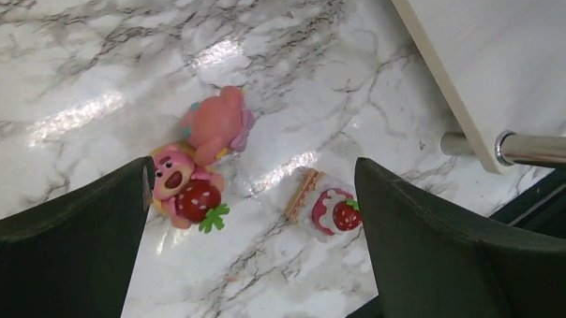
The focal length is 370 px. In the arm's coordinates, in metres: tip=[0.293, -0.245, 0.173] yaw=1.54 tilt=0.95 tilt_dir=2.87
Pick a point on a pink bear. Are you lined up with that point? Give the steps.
Pink bear: pixel (219, 122)
Going straight down, the gripper lands at: (212, 154)
Error right in the image: about 0.004 m
Error up in the image: about 0.022 m
Image right, in the arm's axes = (cos(yaw), sin(yaw)) = (cos(1.54), sin(1.54)) = (0.031, 1.000)
Image up, in the arm's axes = (-sin(yaw), cos(yaw)) = (-1.000, 0.031)
Move = error right * image right + error up * image up = 0.004 * (0.031, 1.000) + 0.022 * (-1.000, 0.031) = (-0.022, 0.005) m
Target = tip + move = (0.293, -0.245) + (-0.022, 0.005) = (0.271, -0.240) m
Length of the move = sqrt((-0.022)^2 + 0.005^2) = 0.023 m
Lined up (within 0.02 m)? 0.023 >= 0.02, so no
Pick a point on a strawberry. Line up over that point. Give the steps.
Strawberry: pixel (346, 211)
Going straight down, the gripper lands at: (212, 154)
Error right in the image: about 0.094 m
Error up in the image: about -0.042 m
Image right, in the arm's axes = (cos(yaw), sin(yaw)) = (cos(1.54), sin(1.54)) = (0.031, 1.000)
Image up, in the arm's axes = (-sin(yaw), cos(yaw)) = (-1.000, 0.031)
Move = error right * image right + error up * image up = 0.094 * (0.031, 1.000) + (-0.042) * (-1.000, 0.031) = (0.045, 0.093) m
Target = tip + move = (0.293, -0.245) + (0.045, 0.093) = (0.338, -0.152) m
Length of the move = sqrt(0.045^2 + 0.093^2) = 0.103 m
Lined up to begin with (within 0.02 m)? 0.103 >= 0.02, so no
